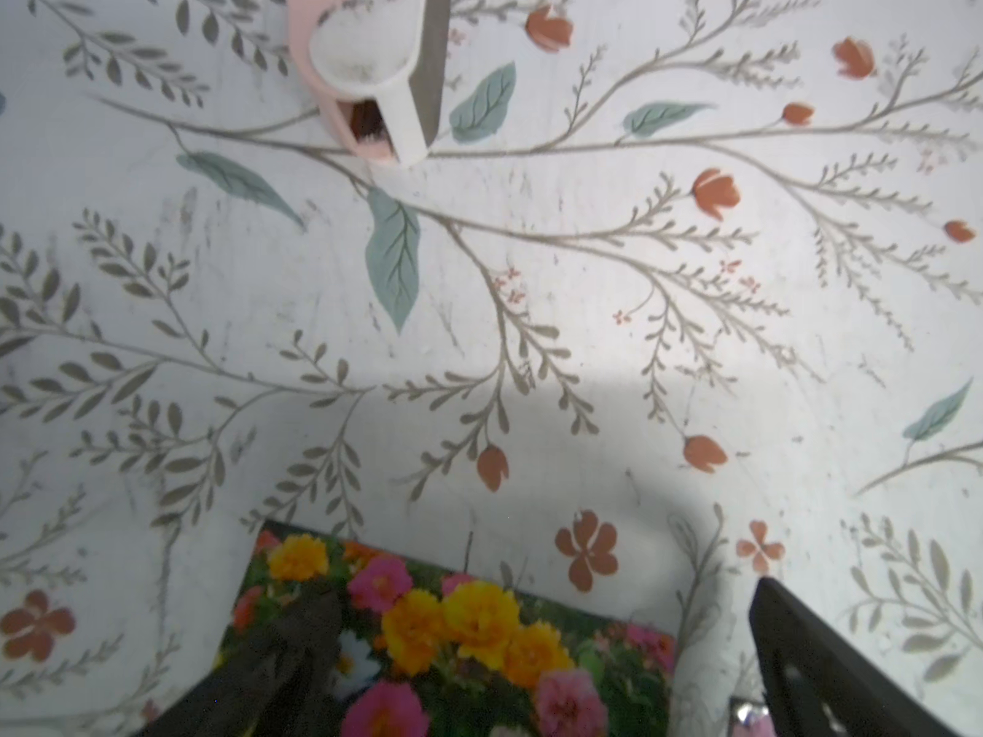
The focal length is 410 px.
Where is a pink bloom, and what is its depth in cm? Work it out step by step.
Position in the image: (572, 712)
Edge pixels: (534, 703), (603, 703)
Apparent size = 603 − 534 = 69 px
Real size ≈ 1.7 cm
Distance from the camera = focal length × real size ÷ apparent size = 410 × 1.7 ÷ 69 = 10.1 cm
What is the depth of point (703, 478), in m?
0.111
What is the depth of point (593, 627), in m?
0.102
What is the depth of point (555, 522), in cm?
10.6
